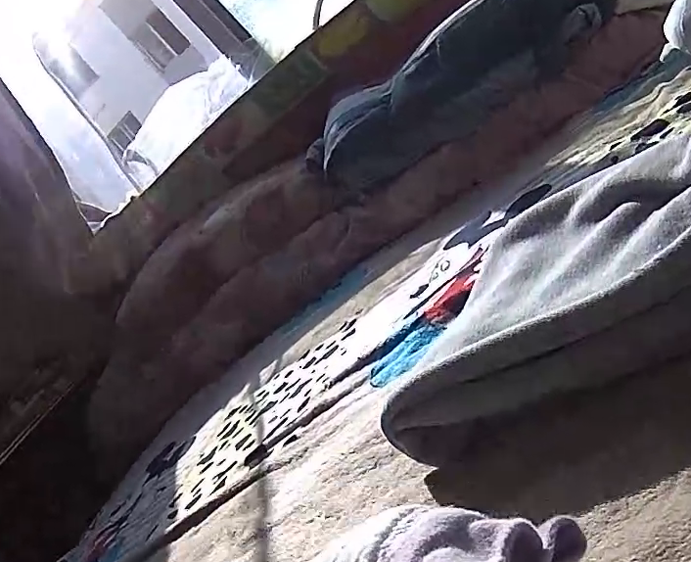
> How far does the camera sit from the spot at pixel x=108, y=161 in feet? Reply in plain English.
Approximately 6 ft.
> Work out how far the spot at pixel x=548, y=100 is from the spot at pixel x=99, y=371. Measure in feet. Reply in plain English.
~5 ft
> how much behind the spot at pixel x=559, y=246 is the spot at pixel x=199, y=111
Measure in feet. Reply in plain English.
Approximately 4 ft.
> Measure the spot at pixel x=559, y=246 to the spot at pixel x=108, y=161, straight line. Measure in feet. Reply in plain English.
The distance is about 5 ft.
> The spot at pixel x=163, y=181 vs the spot at pixel x=548, y=100, which is nearer the lens? Reply in plain English.
The spot at pixel x=548, y=100, by the look of it.
> is the camera less than 15 ft away from the spot at pixel x=99, y=371
yes
> Need depth of the spot at pixel x=308, y=27 from the camera. Measure in feet. Reply in plain English.
That's 5 ft.
